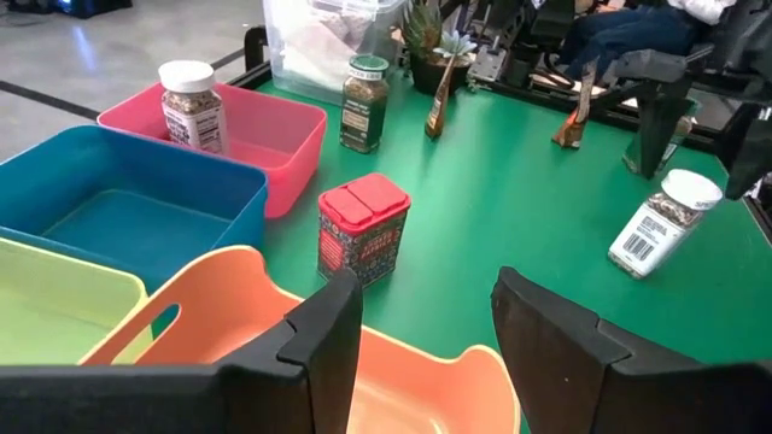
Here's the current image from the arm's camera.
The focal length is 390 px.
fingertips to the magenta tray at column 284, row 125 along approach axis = 15 inches
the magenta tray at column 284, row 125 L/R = Left
